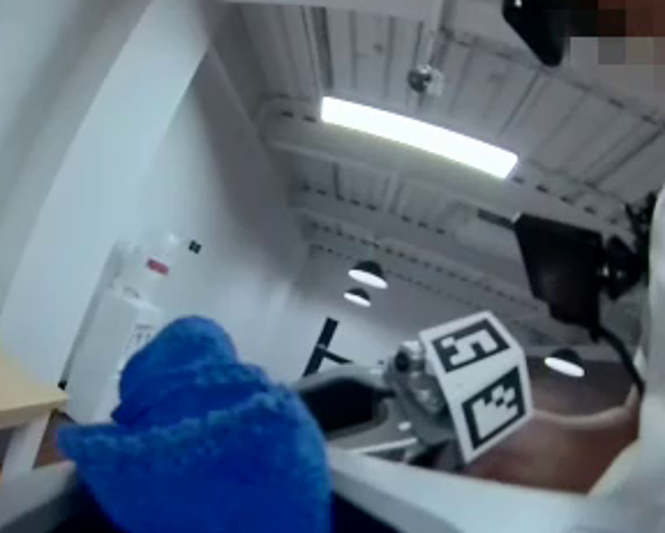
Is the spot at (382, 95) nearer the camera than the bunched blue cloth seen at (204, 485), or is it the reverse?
the bunched blue cloth seen at (204, 485)
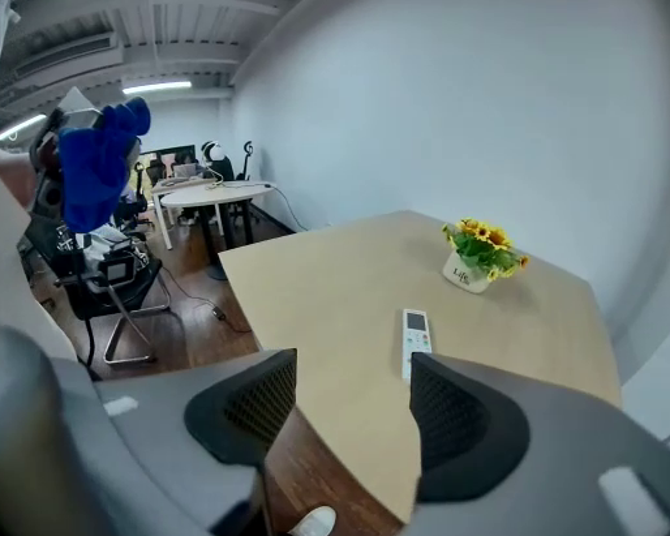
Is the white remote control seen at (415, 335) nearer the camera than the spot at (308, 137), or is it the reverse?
the white remote control seen at (415, 335)
